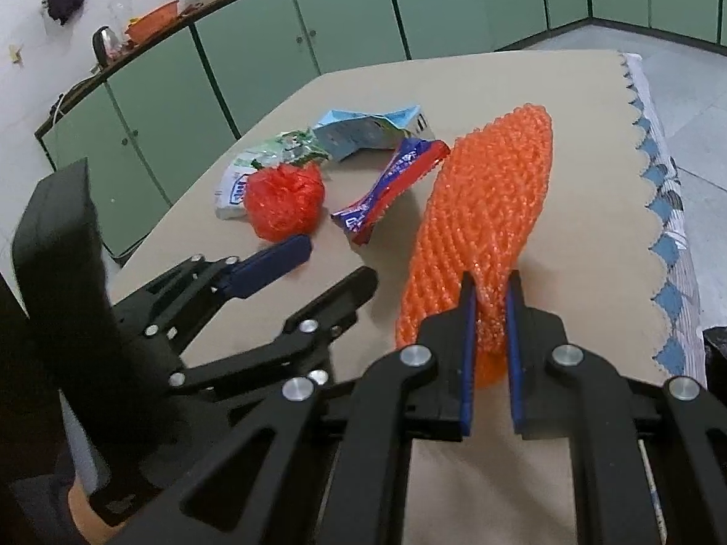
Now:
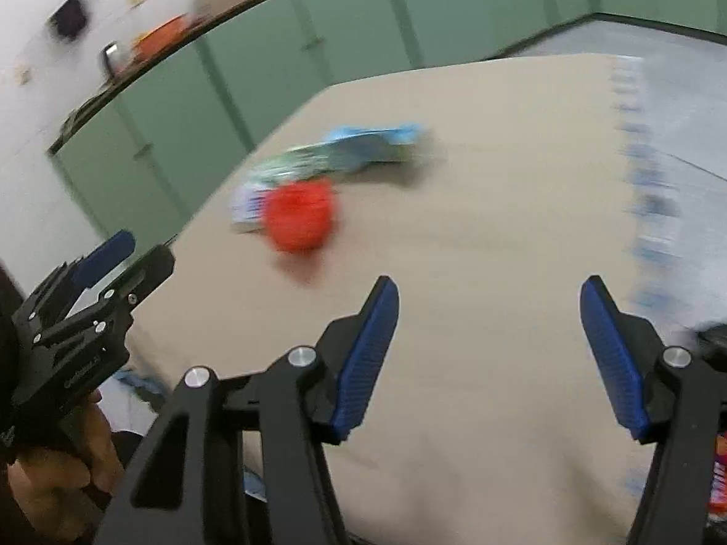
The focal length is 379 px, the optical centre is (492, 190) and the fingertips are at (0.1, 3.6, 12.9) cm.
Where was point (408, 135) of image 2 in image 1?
[404, 120]
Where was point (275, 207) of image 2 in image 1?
[258, 191]
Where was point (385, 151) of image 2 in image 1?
[378, 137]
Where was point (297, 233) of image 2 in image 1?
[280, 219]
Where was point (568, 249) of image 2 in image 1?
[572, 243]
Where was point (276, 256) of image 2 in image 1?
[257, 244]
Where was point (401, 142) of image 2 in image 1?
[396, 128]
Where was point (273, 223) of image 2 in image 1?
[255, 209]
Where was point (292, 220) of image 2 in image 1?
[275, 205]
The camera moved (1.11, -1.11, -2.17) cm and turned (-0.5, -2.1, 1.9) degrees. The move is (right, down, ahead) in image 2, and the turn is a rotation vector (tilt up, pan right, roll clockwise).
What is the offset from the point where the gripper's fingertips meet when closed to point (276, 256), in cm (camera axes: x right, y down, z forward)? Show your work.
Same point in image 1: (257, 244)
Lens distortion: too large to triangulate
Estimated depth ≈ 30.6 cm
Right of the camera ≈ -20.0 cm
Down from the camera ≈ 6.1 cm
Offset = (right, down, depth) - fingertips = (-20.0, 6.1, 30.6) - (0.1, 3.6, 12.9) = (-20.1, 2.5, 17.7) cm
Is that point where the fingertips would close? no
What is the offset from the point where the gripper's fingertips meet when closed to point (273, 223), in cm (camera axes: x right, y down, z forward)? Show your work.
Same point in image 1: (255, 209)
Lens distortion: too large to triangulate
Estimated depth ≈ 27.7 cm
Right of the camera ≈ -18.3 cm
Down from the camera ≈ 2.8 cm
Offset = (right, down, depth) - fingertips = (-18.3, 2.8, 27.7) - (0.1, 3.6, 12.9) = (-18.4, -0.8, 14.8) cm
Is that point where the fingertips would close? no
